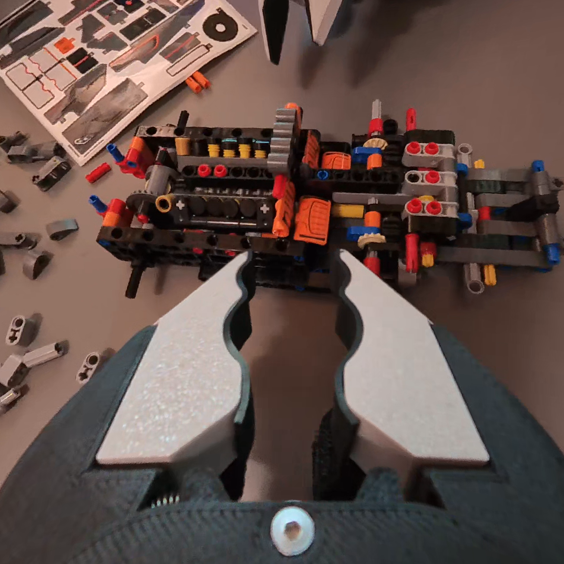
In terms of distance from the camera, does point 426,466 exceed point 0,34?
No.

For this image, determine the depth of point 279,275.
Approx. 16.9 centimeters.

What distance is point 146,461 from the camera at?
Approx. 6.2 centimeters.

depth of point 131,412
Approx. 7.1 centimeters.

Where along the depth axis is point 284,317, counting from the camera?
Approx. 17.4 centimeters.

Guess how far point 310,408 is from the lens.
Approx. 15.7 centimeters.

